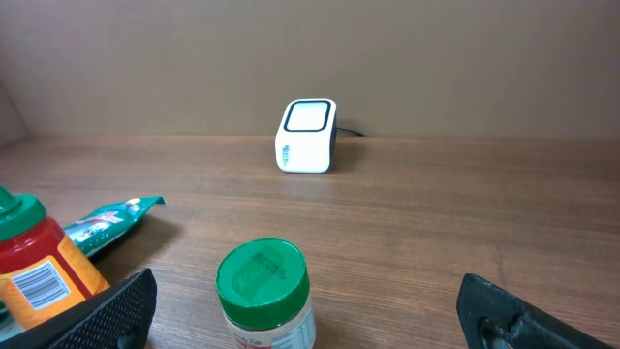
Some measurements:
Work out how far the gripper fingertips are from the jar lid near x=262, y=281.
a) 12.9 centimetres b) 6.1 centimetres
a
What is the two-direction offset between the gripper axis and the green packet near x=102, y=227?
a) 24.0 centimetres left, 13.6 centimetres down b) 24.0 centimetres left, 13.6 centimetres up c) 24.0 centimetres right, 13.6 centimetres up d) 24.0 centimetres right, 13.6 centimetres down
a
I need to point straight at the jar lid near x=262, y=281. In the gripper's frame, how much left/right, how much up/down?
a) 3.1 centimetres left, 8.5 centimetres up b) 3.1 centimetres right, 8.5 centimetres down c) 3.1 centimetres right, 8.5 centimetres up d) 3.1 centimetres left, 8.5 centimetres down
d
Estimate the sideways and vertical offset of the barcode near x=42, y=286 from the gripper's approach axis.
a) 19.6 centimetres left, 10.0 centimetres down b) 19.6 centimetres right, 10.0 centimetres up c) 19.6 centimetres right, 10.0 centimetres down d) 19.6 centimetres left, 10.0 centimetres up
a
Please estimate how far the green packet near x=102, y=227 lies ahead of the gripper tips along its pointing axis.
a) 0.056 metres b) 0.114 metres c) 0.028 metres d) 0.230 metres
d
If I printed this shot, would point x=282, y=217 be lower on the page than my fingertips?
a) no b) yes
a
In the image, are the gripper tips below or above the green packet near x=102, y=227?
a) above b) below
b
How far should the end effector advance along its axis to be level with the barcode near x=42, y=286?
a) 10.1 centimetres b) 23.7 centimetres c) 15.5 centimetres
a
